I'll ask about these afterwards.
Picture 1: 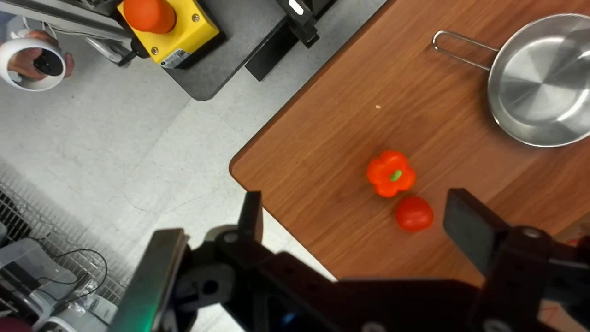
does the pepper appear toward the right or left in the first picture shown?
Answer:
Right
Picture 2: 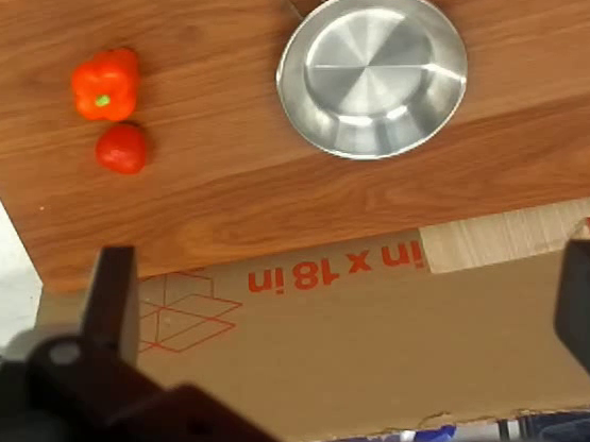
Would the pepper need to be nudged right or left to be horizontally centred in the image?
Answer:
Right
